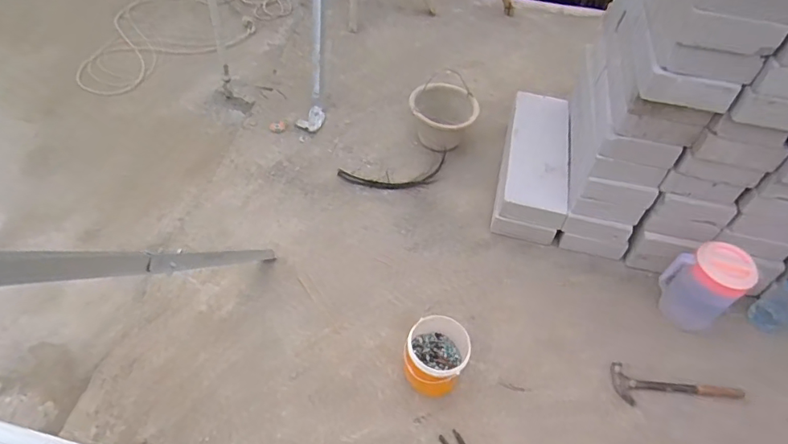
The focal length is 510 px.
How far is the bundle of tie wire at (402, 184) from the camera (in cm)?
182.2
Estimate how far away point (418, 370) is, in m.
1.25
